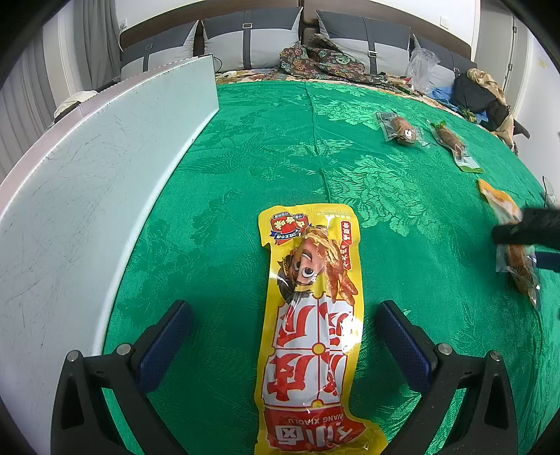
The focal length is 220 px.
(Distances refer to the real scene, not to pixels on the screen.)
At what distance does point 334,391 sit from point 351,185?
15.1 centimetres

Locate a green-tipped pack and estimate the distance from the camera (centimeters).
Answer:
[455,147], 21.9 centimeters

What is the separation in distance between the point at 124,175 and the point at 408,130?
30.1 cm

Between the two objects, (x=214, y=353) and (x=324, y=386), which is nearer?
(x=324, y=386)

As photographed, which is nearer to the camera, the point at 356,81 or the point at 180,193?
the point at 180,193

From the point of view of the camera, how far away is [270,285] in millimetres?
114

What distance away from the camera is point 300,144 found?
210 mm

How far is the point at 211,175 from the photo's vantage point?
18.1 centimetres

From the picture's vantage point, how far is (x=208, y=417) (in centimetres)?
7.5

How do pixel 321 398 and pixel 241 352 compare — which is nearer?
pixel 321 398

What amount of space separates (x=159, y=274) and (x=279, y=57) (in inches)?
45.46

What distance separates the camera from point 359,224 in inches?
5.72

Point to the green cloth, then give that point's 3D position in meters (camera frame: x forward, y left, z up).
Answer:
[244,157], at (0.196, 0.036, 0.080)

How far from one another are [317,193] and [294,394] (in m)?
0.138

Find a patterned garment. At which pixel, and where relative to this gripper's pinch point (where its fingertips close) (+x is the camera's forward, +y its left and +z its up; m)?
(322, 59), offset (0.648, -0.198, 0.933)

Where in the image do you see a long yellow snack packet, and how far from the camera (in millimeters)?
(310,325), 88 millimeters

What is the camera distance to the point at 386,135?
0.759 feet

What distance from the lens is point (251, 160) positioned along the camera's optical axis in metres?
0.193

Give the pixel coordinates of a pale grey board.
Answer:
(87, 182)

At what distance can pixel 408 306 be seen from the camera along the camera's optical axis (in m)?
0.108

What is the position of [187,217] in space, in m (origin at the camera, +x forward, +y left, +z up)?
(0.151, 0.071, 0.017)

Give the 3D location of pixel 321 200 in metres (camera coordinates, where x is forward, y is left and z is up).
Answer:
(0.160, -0.029, 0.030)

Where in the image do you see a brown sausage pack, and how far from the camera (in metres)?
(401, 130), 0.215 metres
